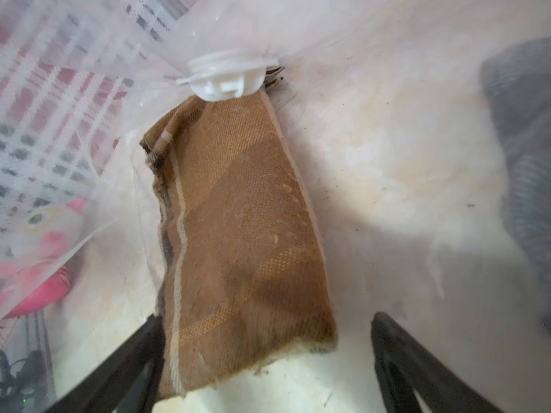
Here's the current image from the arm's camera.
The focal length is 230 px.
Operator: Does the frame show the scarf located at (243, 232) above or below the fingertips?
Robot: The scarf located at (243, 232) appears above the fingertips in the frame.
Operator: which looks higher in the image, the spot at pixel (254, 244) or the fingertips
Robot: In the image, the spot at pixel (254, 244) appears higher than the fingertips.
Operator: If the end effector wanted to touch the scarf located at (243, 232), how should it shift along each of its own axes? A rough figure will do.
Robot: I'd say 0.02 m left, 0.00 m up and 0.07 m forward.
